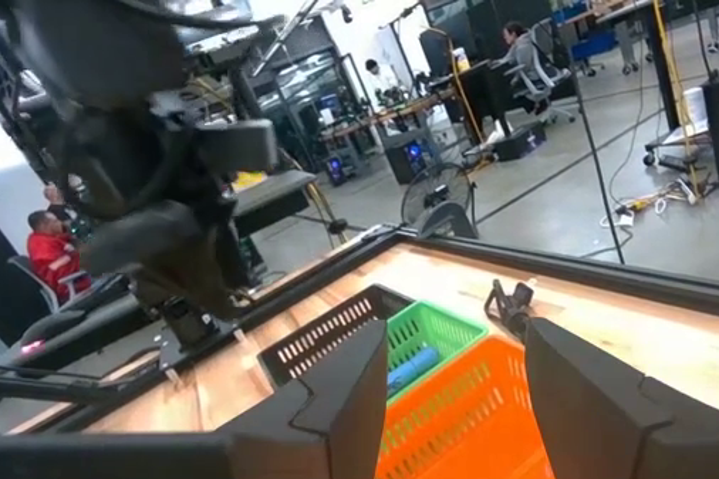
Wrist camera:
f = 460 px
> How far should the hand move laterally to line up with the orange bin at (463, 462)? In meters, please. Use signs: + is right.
+0.022
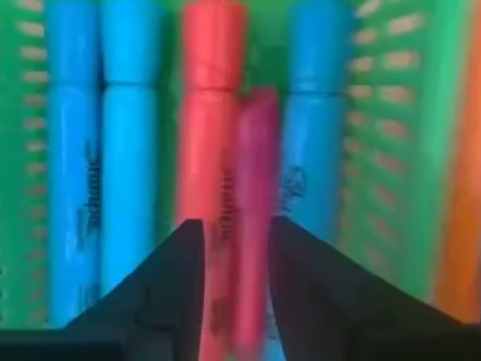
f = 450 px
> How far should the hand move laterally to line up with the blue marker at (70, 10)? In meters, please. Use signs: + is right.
-0.047
